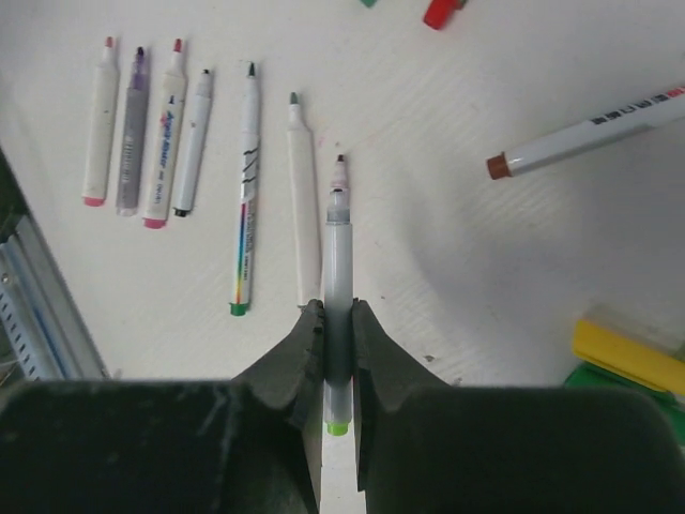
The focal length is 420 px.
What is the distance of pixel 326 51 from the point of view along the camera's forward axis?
199 millimetres

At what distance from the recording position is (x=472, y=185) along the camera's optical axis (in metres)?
0.175

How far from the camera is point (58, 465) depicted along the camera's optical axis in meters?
0.031

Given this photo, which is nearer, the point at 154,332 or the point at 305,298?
the point at 305,298

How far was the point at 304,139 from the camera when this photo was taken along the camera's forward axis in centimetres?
20.5

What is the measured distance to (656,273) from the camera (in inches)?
5.82

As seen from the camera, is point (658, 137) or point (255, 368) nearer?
point (255, 368)

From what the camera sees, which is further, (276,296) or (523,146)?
(276,296)

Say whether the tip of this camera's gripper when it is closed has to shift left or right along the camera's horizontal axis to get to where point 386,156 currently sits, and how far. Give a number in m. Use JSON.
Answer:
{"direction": "right", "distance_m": 0.021}

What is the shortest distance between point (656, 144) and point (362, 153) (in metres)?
0.114

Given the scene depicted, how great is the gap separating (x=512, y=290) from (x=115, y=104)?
27.1cm

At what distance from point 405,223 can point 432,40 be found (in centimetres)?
7.9

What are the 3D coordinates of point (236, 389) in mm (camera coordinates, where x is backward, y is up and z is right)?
(-34, -11, -9)

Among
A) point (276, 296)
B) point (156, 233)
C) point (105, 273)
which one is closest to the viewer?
point (276, 296)

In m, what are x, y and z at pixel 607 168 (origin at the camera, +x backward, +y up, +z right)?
(-0.151, 0.033, 0.097)

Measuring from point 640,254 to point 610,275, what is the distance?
12 mm

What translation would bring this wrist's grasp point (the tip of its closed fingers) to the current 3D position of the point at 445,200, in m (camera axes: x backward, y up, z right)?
(-0.031, 0.043, 0.046)

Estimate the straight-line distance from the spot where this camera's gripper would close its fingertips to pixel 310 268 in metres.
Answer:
0.063

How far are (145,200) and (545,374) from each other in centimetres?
25.2

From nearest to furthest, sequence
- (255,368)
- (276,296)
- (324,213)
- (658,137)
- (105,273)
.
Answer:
(255,368)
(658,137)
(324,213)
(276,296)
(105,273)

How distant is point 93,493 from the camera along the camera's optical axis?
1.16 inches

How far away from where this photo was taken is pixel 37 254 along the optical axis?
1.156 ft

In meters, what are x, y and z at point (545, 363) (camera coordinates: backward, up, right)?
(-0.169, -0.042, 0.082)

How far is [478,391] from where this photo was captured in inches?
1.35

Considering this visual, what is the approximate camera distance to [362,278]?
0.204 meters

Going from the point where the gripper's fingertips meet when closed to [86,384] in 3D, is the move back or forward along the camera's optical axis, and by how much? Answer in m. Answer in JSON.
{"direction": "back", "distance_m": 0.115}

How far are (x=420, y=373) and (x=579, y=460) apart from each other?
54 millimetres
